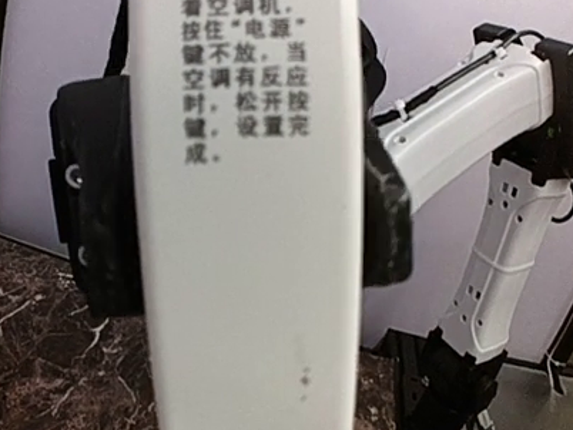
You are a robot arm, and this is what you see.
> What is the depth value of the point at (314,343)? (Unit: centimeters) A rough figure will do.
6 cm
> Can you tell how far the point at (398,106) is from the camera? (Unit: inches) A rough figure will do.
12 in
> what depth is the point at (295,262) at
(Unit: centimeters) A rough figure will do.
6 cm
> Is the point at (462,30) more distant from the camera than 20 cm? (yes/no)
Yes
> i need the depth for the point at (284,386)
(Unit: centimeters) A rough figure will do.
6 cm
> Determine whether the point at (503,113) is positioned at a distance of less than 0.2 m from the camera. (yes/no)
No
